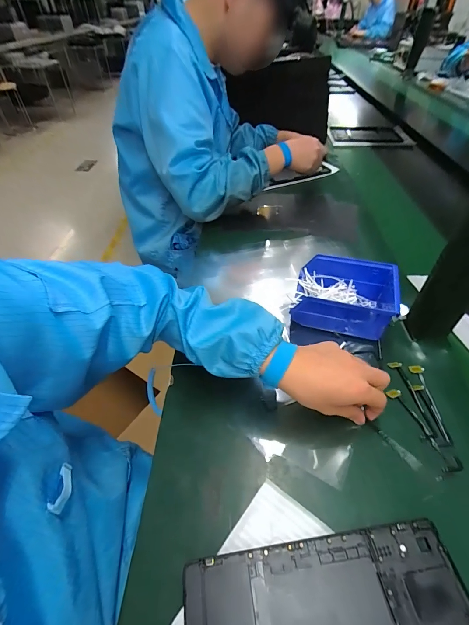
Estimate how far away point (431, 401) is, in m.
0.37
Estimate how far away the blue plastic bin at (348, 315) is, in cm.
46.0
